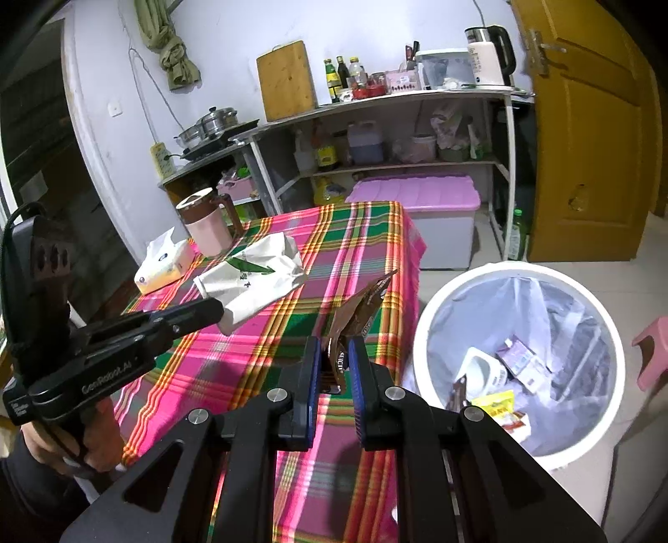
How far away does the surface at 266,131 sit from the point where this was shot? 931 millimeters
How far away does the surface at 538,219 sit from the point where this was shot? 763 millimeters
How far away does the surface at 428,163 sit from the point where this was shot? 998 millimeters
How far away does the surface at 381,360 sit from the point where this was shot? 232 millimeters
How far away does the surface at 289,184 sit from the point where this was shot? 1223 millimeters
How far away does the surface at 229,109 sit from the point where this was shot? 1041 millimeters
